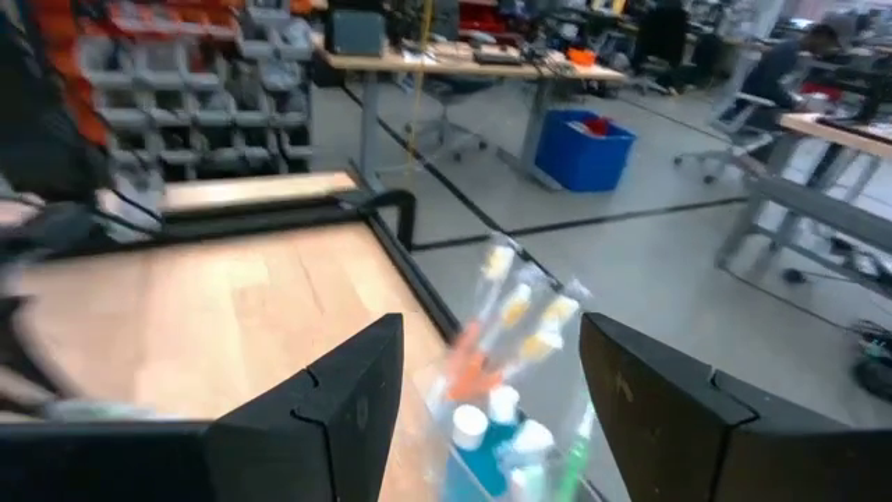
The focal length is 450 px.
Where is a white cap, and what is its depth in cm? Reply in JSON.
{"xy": [468, 419], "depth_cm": 31.8}
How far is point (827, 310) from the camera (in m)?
2.224
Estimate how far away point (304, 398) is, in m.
0.064
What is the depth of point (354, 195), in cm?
73.2
